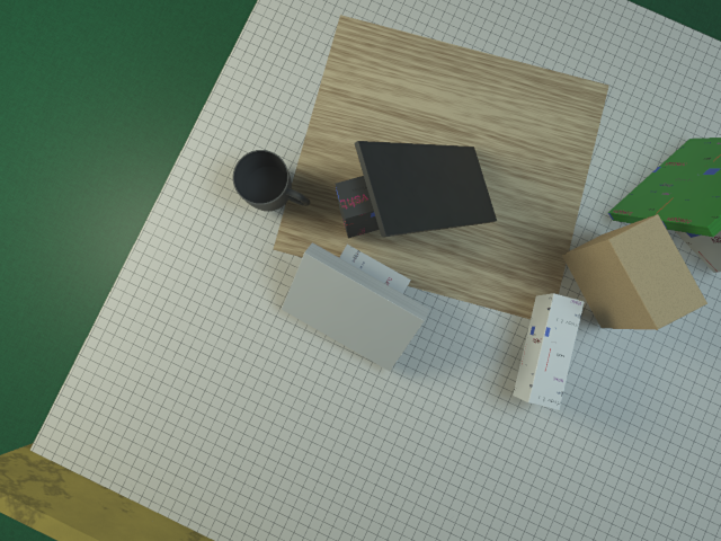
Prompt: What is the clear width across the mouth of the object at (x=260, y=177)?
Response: approx. 0.071 meters

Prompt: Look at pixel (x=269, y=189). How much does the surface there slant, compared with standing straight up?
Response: approx. 90°

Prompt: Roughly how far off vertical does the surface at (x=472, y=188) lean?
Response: approx. 44°

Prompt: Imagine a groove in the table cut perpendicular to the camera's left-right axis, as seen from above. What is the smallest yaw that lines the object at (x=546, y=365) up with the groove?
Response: approx. 14°

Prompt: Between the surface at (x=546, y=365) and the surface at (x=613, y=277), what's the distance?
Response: approx. 0.137 meters

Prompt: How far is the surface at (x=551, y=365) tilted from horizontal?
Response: approx. 0°

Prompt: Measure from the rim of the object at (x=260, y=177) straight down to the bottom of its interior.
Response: approx. 0.064 meters

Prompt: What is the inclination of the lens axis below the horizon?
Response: approx. 85°

